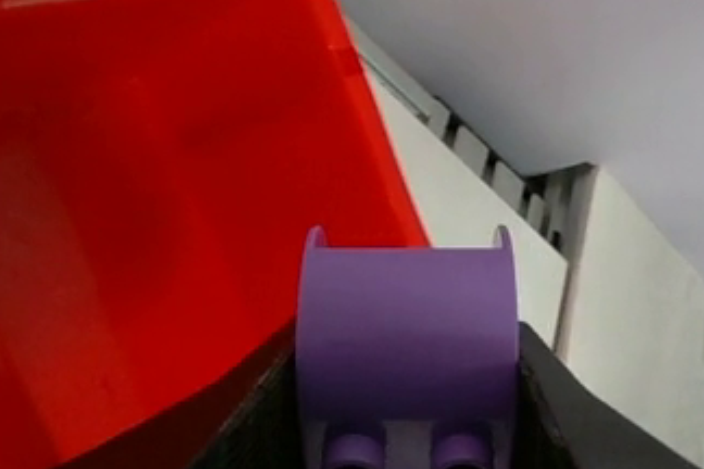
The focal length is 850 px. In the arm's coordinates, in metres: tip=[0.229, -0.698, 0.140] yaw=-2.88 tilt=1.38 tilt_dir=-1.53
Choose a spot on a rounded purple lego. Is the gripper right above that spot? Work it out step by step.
Rounded purple lego: at (403, 398)
Going straight down, the gripper lands at: (100, 411)
Error right in the image ~ -0.017 m, ignoring height (the point only appears right of the landing spot because of the viewpoint)
Error up in the image ~ -0.016 m
Image right, in the arm's axes = (cos(yaw), sin(yaw)) = (cos(-2.88), sin(-2.88)) = (-0.966, -0.259)
Image up, in the arm's axes = (-sin(yaw), cos(yaw)) = (0.259, -0.966)
Move = error right * image right + error up * image up = -0.017 * (-0.966, -0.259) + (-0.016) * (0.259, -0.966) = (0.012, 0.020) m
Goal = tip + move = (0.229, -0.698) + (0.012, 0.020) = (0.241, -0.678) m
Length of the move = sqrt(0.012**2 + 0.020**2) = 0.023 m
Lined up (within 0.02 m)? 0.023 >= 0.02, so no
